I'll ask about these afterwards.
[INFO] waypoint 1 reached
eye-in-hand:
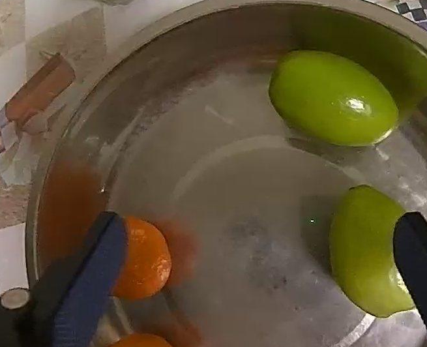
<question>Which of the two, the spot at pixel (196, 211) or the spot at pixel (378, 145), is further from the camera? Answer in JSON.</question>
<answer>{"answer": "spot at pixel (196, 211)"}</answer>
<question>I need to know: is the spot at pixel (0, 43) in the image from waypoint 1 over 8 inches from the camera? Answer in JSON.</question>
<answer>{"answer": true}</answer>
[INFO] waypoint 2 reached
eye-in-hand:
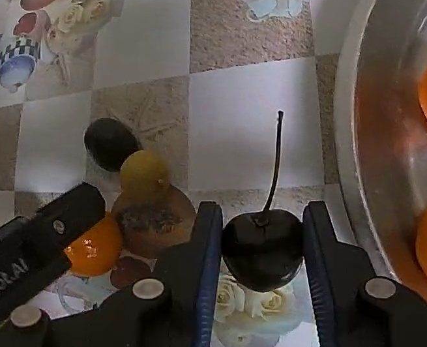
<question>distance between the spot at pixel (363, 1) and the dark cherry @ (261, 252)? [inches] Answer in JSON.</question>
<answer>{"answer_in": 4.2}</answer>
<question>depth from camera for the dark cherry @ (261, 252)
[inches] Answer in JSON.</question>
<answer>{"answer_in": 4.7}</answer>
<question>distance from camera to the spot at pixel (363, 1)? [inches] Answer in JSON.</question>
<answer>{"answer_in": 5.6}</answer>
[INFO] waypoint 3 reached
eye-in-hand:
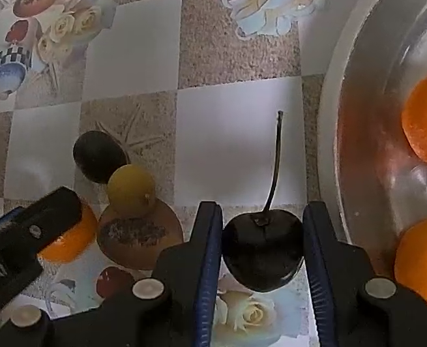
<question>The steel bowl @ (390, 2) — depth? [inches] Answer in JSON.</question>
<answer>{"answer_in": 5.8}</answer>
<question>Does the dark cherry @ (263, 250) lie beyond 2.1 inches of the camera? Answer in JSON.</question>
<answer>{"answer": true}</answer>
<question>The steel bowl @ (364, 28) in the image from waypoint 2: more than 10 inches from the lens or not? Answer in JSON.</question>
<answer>{"answer": false}</answer>
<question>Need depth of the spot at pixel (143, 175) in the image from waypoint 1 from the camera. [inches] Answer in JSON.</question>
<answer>{"answer_in": 8.2}</answer>
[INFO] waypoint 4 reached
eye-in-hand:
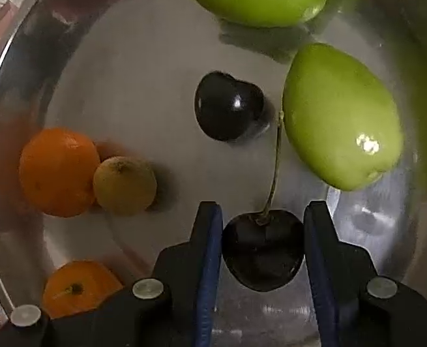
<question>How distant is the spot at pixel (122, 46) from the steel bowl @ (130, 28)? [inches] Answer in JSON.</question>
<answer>{"answer_in": 0.4}</answer>
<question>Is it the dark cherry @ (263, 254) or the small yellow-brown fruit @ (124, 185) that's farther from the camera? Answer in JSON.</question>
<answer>{"answer": "small yellow-brown fruit"}</answer>
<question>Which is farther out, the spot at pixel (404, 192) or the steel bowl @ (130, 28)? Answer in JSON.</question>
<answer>{"answer": "steel bowl @ (130, 28)"}</answer>
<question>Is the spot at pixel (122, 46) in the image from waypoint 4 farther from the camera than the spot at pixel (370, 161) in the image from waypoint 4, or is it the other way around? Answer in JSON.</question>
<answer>{"answer": "spot at pixel (122, 46) in the image from waypoint 4"}</answer>
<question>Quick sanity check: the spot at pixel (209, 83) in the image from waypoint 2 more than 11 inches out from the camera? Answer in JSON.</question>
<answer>{"answer": false}</answer>
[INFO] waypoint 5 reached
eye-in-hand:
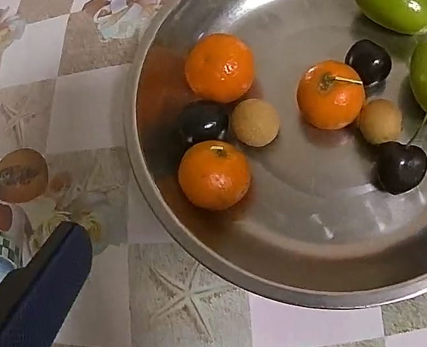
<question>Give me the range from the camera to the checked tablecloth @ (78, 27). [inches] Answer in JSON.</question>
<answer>{"answer_in": 11.5}</answer>
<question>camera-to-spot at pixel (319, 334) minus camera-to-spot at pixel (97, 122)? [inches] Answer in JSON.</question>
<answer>{"answer_in": -2.8}</answer>
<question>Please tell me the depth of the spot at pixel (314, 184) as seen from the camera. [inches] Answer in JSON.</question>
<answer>{"answer_in": 8.5}</answer>
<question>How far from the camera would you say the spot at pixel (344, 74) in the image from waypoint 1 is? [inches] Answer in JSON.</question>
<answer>{"answer_in": 5.9}</answer>
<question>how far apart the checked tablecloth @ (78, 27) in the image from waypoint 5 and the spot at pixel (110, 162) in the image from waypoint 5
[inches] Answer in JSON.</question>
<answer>{"answer_in": 4.9}</answer>
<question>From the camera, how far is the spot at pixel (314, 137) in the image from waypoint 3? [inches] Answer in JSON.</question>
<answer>{"answer_in": 7.2}</answer>
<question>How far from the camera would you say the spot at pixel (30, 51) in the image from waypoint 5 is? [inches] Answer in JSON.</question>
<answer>{"answer_in": 11.7}</answer>
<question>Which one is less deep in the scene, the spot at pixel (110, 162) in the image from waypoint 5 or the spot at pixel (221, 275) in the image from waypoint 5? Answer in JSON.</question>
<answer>{"answer": "spot at pixel (221, 275) in the image from waypoint 5"}</answer>
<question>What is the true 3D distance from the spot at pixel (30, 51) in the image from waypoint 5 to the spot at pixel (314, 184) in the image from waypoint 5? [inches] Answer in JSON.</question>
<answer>{"answer_in": 9.7}</answer>
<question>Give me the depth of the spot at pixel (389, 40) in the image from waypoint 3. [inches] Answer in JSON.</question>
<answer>{"answer_in": 6.2}</answer>
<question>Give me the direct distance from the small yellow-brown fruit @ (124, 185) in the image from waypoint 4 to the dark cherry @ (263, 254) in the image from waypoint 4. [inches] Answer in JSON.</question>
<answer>{"answer_in": 2.6}</answer>
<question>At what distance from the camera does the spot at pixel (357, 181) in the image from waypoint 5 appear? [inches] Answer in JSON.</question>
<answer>{"answer_in": 8.3}</answer>
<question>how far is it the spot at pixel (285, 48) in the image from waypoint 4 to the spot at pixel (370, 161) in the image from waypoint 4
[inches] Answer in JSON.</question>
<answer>{"answer_in": 2.7}</answer>
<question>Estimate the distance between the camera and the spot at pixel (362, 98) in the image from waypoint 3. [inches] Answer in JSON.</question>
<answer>{"answer_in": 6.1}</answer>
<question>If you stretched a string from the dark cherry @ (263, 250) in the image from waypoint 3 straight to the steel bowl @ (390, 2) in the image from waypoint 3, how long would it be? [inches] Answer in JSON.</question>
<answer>{"answer_in": 4.6}</answer>
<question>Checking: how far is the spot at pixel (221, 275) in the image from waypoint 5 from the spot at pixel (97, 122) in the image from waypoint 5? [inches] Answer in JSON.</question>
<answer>{"answer_in": 5.5}</answer>
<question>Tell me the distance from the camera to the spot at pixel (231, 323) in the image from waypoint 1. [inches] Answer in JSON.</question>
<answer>{"answer_in": 7.4}</answer>
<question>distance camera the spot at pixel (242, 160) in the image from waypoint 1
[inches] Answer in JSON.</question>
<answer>{"answer_in": 7.6}</answer>
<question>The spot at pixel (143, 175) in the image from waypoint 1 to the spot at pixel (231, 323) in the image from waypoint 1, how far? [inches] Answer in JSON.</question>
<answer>{"answer_in": 3.5}</answer>
